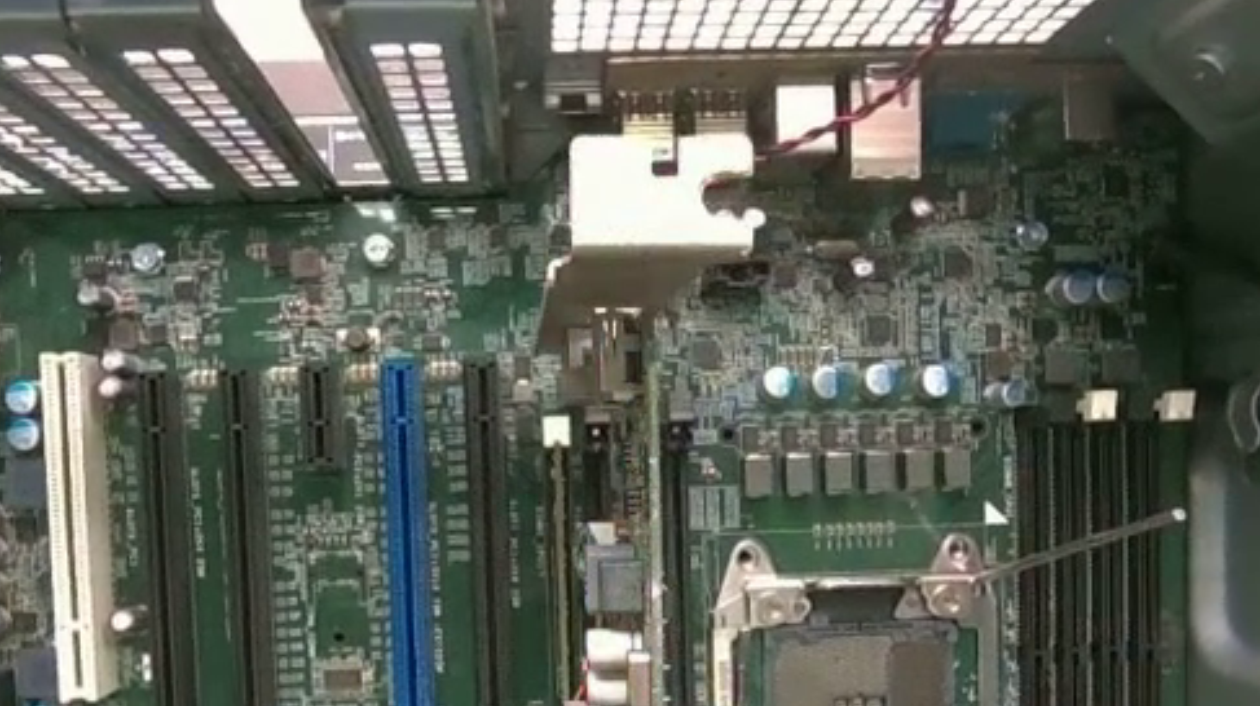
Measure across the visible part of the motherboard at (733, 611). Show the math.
Actual size ≈ 30.9 cm
Edges: (17, 682), (1181, 567)
Size in pixels = √((1181 − 17)² + (682 − 567)²) = 1170 px
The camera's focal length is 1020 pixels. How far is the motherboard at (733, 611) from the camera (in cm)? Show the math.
Depth = focal length × actual size ÷ size in pixels = 1020 × 30.9 ÷ 1170 = 26.9 cm
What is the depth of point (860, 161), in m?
0.24
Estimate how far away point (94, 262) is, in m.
0.26
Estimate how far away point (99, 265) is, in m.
0.26
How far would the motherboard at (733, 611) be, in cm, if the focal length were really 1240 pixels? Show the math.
Depth = focal length × actual size ÷ size in pixels = 1240 × 30.9 ÷ 1170 = 32.7 cm
